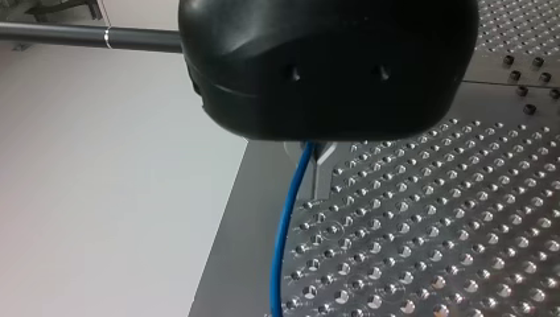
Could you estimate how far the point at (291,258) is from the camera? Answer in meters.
About 0.275 meters.
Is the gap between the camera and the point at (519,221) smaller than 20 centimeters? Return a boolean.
False
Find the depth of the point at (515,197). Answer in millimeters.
About 307 millimeters.
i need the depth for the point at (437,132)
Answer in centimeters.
About 36.2 centimeters.
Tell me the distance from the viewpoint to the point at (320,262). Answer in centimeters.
About 27.2 centimeters.
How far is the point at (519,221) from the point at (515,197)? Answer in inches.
About 0.8 inches.
